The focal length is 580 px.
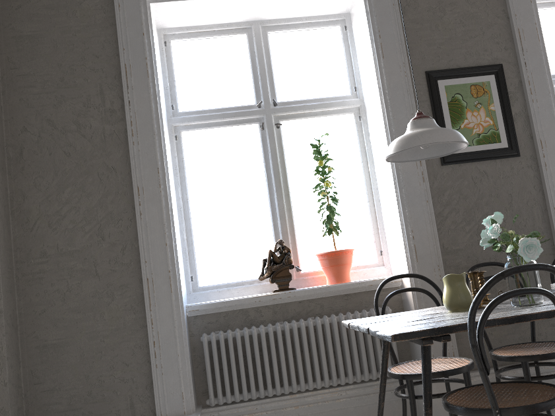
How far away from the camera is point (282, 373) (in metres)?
3.48

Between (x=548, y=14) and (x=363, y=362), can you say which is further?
(x=548, y=14)

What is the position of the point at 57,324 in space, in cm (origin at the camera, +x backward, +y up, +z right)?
(-331, -65, -123)

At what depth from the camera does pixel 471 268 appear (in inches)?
132

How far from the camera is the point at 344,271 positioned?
144 inches

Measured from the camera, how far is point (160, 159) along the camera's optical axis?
346 centimetres

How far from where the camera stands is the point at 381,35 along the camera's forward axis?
145 inches

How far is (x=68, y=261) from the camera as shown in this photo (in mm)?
3357

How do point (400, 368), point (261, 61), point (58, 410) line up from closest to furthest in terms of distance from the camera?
1. point (400, 368)
2. point (58, 410)
3. point (261, 61)

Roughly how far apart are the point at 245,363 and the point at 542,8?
3.32 metres

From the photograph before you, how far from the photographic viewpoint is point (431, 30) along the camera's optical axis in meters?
3.74

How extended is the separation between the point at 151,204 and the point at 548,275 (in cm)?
245

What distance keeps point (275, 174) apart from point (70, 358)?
167 centimetres

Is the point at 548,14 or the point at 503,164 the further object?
the point at 548,14

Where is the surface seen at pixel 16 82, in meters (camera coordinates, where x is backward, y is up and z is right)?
(-3.47, 0.74, -1.54)

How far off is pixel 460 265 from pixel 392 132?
3.00 feet

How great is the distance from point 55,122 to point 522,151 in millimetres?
2871

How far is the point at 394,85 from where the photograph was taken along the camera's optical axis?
3.64 meters

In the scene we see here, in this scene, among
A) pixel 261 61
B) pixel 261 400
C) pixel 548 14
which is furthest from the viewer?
pixel 548 14

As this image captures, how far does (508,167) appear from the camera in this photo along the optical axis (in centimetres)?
365

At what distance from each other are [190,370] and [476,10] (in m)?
2.88

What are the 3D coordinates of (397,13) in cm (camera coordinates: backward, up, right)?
(-370, 124, 77)

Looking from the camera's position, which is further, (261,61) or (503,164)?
(261,61)
